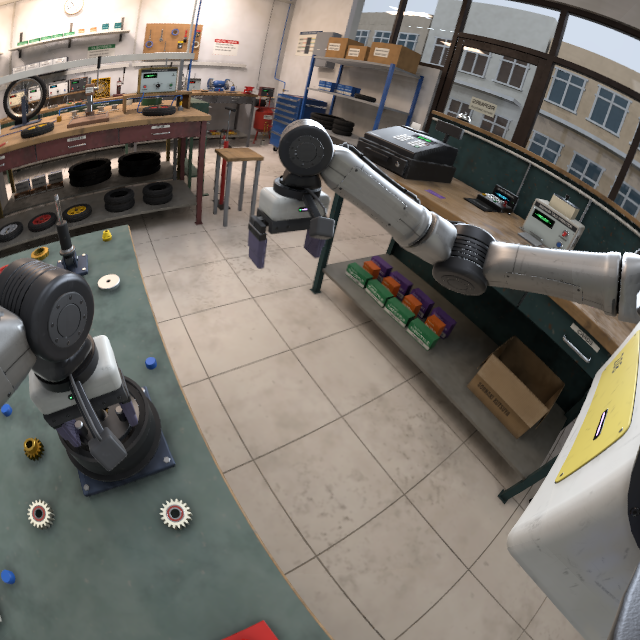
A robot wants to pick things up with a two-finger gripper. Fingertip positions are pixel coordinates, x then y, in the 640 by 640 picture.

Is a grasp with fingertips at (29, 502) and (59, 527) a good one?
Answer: Yes

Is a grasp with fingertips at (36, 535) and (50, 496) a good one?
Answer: Yes

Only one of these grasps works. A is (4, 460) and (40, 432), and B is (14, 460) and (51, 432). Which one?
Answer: B

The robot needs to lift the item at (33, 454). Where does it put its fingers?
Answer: [[15, 453], [56, 447]]

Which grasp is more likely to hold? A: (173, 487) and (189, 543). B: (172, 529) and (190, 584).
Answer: A

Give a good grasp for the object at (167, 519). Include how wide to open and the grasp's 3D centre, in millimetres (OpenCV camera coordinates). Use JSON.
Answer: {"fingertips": [[158, 529], [194, 501]], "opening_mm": 62, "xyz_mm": [-177, 242, 321]}

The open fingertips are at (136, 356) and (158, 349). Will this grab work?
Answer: No

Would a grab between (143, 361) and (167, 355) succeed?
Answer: No

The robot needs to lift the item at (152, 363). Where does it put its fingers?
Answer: [[139, 368], [162, 361]]

